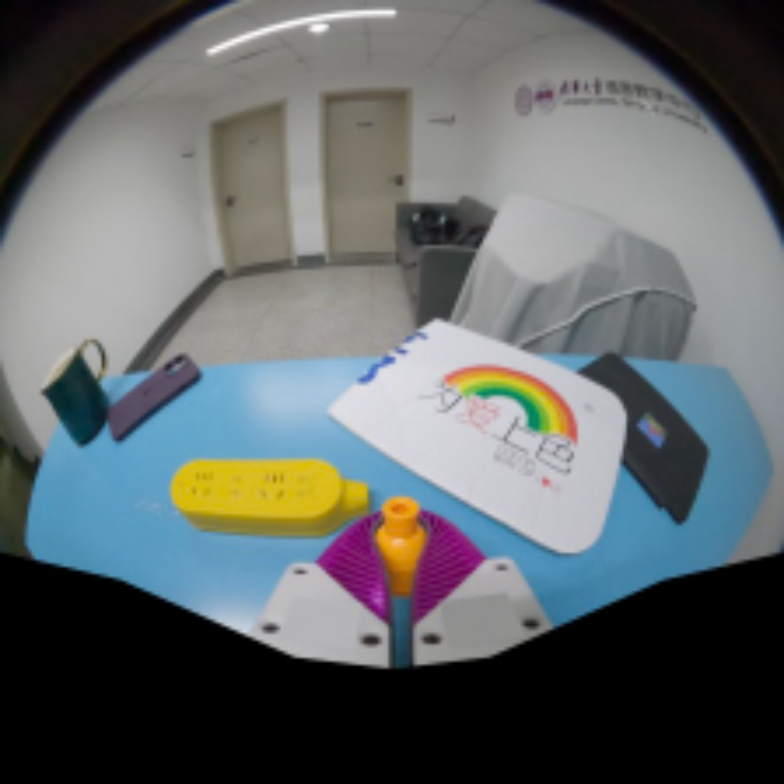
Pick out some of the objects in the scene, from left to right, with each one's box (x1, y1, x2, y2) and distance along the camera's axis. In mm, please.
purple smartphone: [108, 354, 200, 441]; 349 mm
yellow power strip: [172, 458, 371, 536]; 202 mm
beige door: [214, 105, 290, 270]; 2327 mm
beige door: [326, 94, 410, 256]; 2285 mm
white rainbow board: [329, 322, 626, 553]; 275 mm
gray sofa: [396, 196, 497, 326]; 1474 mm
black bag: [410, 206, 458, 245]; 2180 mm

